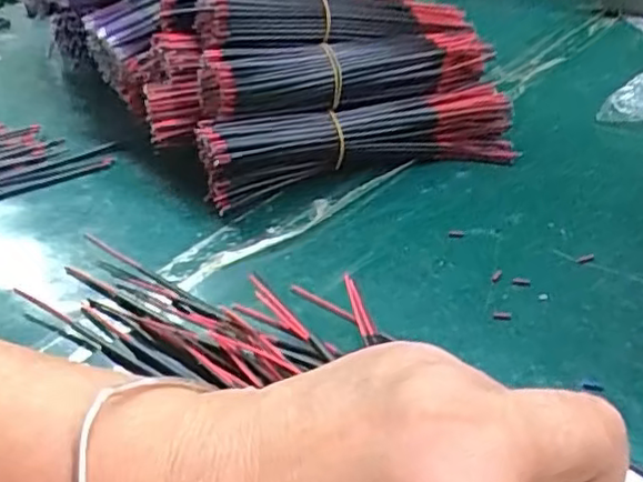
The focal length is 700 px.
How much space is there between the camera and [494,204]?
0.405 metres

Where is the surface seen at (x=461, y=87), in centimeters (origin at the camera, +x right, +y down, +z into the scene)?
(9.2, -10.1, 45.8)

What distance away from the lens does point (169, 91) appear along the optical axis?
0.439m

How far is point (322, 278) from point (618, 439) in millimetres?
198

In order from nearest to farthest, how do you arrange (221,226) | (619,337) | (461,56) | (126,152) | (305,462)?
(305,462) → (619,337) → (221,226) → (461,56) → (126,152)

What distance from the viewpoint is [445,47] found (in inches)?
18.25

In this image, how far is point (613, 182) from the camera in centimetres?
41.7

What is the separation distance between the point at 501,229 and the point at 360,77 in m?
0.134

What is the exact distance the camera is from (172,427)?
20.3 cm

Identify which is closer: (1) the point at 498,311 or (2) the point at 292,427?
(2) the point at 292,427

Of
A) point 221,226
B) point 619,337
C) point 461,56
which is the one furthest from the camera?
point 461,56

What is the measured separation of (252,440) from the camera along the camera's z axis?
19.5cm

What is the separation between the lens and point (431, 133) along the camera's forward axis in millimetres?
451

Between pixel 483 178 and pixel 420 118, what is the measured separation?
58mm

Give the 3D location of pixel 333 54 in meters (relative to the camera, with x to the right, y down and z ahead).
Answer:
(0.007, -0.113, 0.426)

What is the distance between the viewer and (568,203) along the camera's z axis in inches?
15.62

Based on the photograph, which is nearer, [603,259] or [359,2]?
[603,259]

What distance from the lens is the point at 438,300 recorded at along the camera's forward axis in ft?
1.133

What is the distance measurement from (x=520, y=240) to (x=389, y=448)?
23.4 cm

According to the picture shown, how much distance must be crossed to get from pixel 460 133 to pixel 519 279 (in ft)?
0.445

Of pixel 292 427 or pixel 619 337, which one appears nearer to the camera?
pixel 292 427

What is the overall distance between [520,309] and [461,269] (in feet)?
0.135

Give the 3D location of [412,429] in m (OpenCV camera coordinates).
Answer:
(0.022, 0.046, 0.170)
